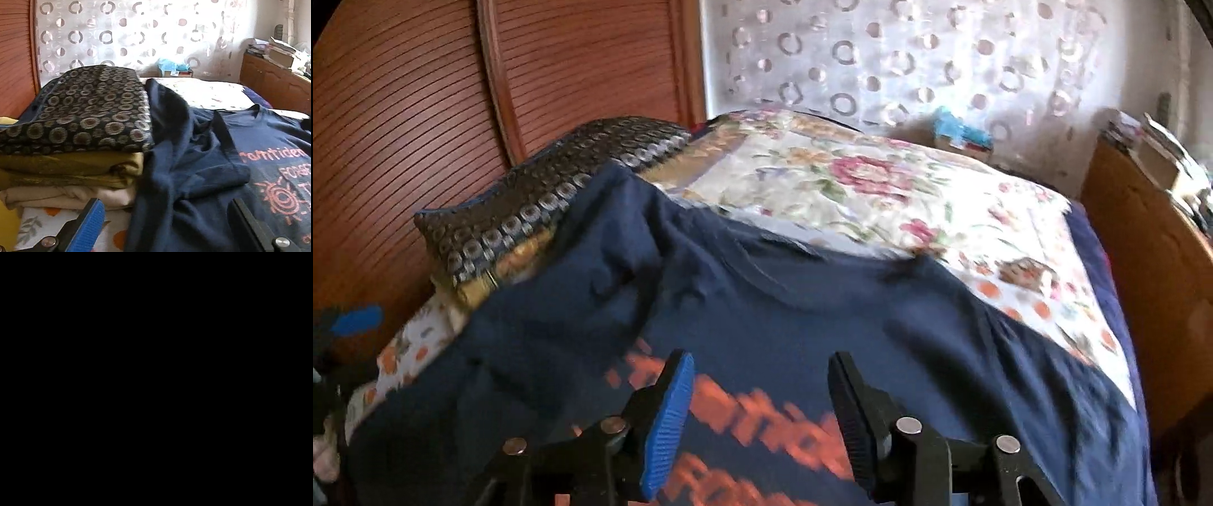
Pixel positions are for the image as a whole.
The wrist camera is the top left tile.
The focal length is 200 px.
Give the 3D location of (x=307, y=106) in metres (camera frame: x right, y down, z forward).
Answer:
(1.221, -0.203, 1.309)

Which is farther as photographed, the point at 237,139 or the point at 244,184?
the point at 237,139

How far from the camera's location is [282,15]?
1.761 m

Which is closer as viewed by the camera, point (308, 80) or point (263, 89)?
point (308, 80)

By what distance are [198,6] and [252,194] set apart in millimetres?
2076

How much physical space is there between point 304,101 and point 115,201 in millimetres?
1726

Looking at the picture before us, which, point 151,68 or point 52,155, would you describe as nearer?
point 52,155

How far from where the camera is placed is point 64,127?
16.5cm

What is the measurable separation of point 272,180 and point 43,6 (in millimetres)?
2193

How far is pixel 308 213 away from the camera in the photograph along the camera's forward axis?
18.5cm

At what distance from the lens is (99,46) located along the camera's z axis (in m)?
1.847

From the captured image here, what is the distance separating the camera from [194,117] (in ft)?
1.078

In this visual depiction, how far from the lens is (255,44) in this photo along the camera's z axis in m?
1.955

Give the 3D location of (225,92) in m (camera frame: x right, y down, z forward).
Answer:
(0.488, -0.249, 1.356)

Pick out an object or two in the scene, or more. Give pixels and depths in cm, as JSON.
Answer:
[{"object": "navy T-shirt", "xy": [285, 209], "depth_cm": 19.4}]

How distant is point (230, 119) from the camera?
14.91 inches

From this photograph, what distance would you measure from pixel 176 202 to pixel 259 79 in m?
2.074

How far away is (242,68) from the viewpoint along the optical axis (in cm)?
215.1
